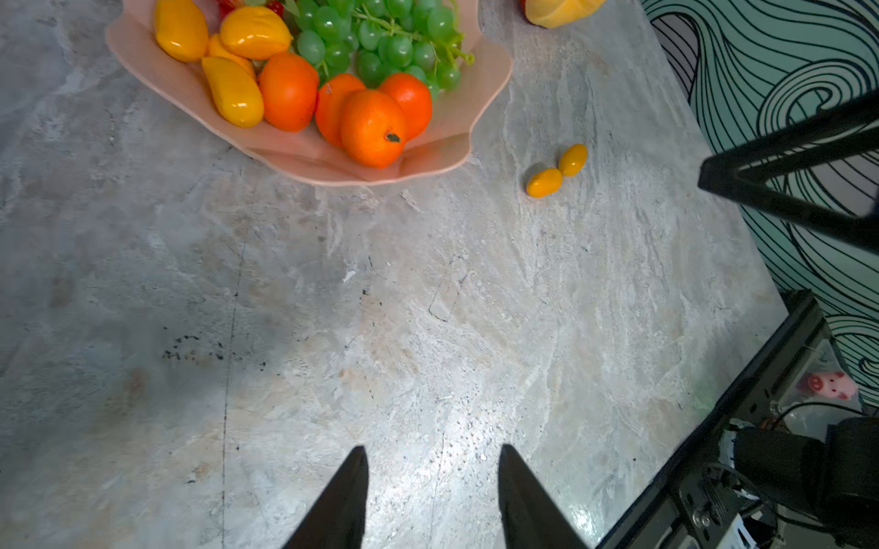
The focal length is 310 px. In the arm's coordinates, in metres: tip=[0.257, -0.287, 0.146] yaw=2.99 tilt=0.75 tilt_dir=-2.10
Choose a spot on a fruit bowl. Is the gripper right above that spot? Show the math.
Fruit bowl: at (428, 147)
Going straight down, the gripper lands at: (366, 402)
Offset right in the image ≈ 0.033 m
Offset up in the image ≈ 0.170 m
Image right, in the arm's axes = (cos(yaw), sin(yaw)) = (cos(2.99), sin(2.99)) = (-0.989, 0.151)
Image up, in the arm's axes = (-sin(yaw), cos(yaw)) = (-0.151, -0.989)
Move = offset right × image right + offset up × image up = 0.033 × (-0.989, 0.151) + 0.170 × (-0.151, -0.989) = (-0.058, -0.163) m
New position = tip + move = (0.257, -0.287) + (-0.058, -0.163) = (0.199, -0.450) m
Length of the move = √((-0.058)² + (-0.163)²) = 0.173 m
Lined up (within 0.02 m)? 0.173 ≥ 0.02, so no
